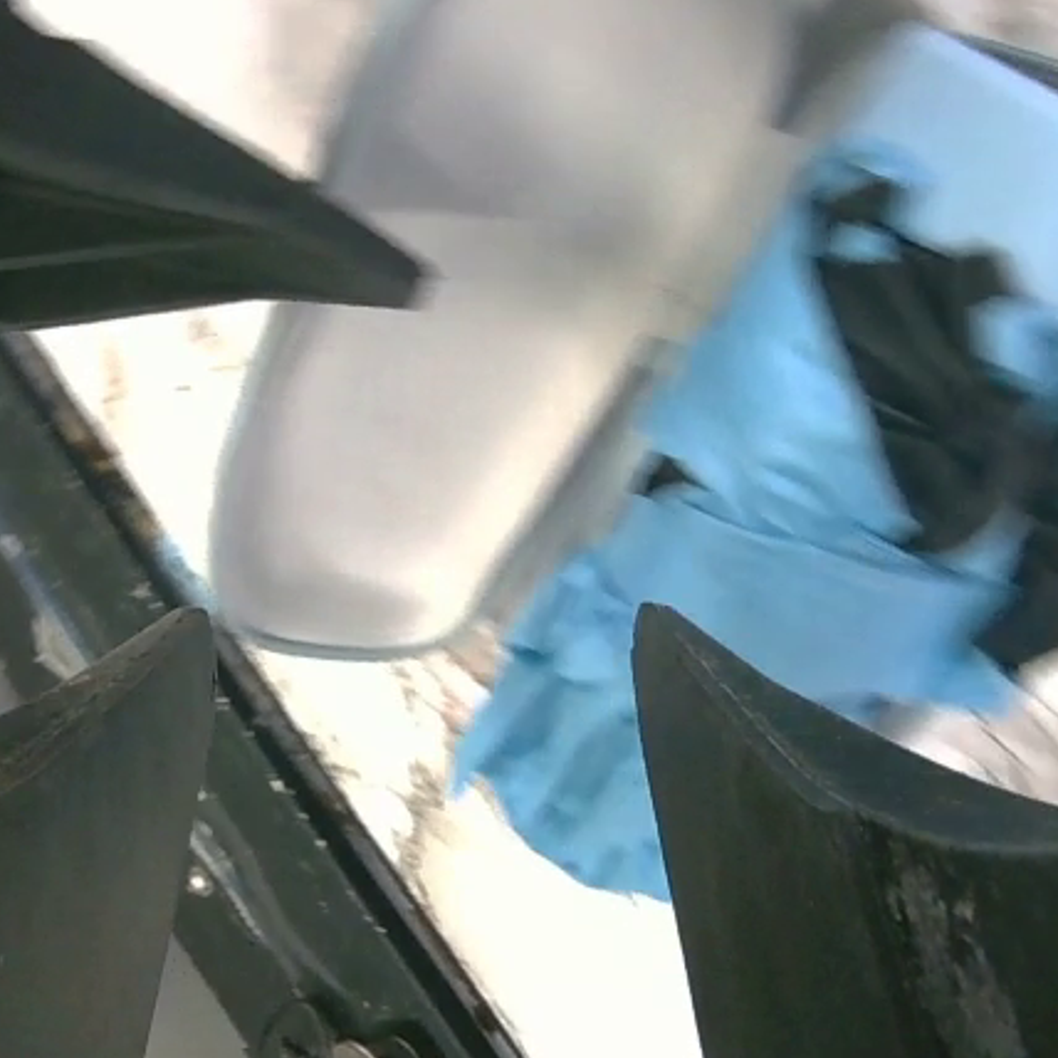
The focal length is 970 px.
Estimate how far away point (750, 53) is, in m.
0.18
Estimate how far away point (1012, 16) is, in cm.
17.1
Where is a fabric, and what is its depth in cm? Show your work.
Position in the image: (859, 505)
Edge pixels: (645, 421), (1030, 658)
Span in pixels = sqrt((1030 - 645)^2 + (658 - 421)^2) = 452 px
True span: about 7.5 cm
Distance = focal length * true span / span in pixels = 970 * 7.5 / 452 = 16.1 cm
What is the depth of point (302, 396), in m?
0.20
